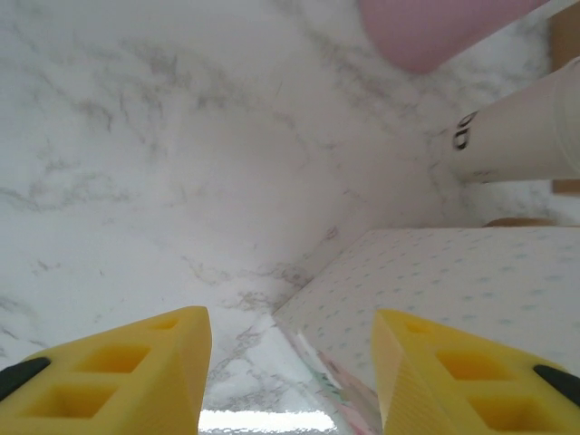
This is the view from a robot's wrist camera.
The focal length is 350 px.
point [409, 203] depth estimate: 0.315 metres
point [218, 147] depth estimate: 0.257 metres
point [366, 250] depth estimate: 0.264 metres
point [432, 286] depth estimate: 0.175 metres
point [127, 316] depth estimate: 0.229 metres
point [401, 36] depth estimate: 0.289 metres
